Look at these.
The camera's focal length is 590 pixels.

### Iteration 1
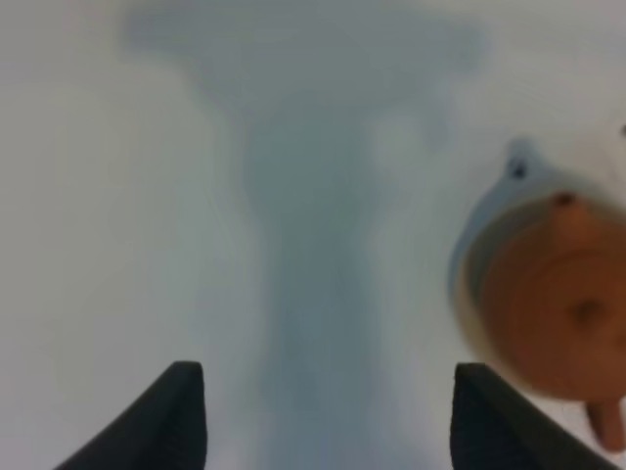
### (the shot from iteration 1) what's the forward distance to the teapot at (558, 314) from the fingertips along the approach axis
about 11.4 cm


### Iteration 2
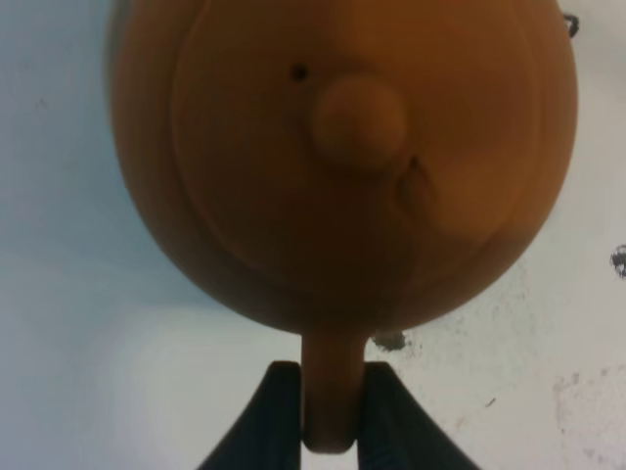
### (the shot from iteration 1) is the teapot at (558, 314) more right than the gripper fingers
yep

